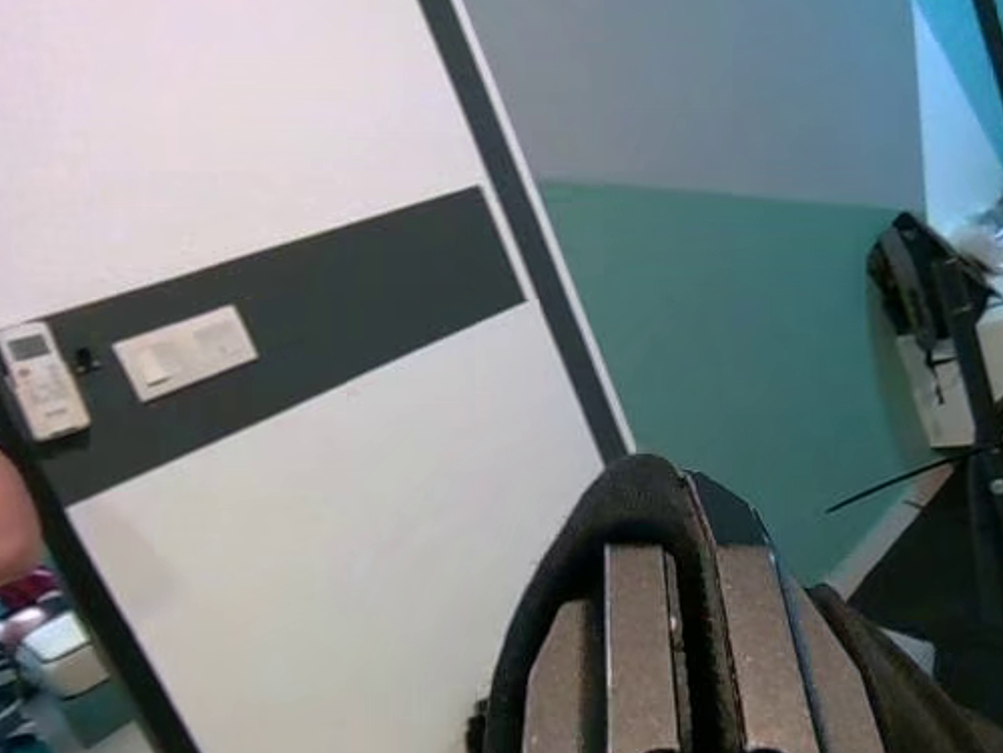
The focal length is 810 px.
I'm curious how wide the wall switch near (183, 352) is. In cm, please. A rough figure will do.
8

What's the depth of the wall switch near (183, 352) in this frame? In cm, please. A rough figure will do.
105

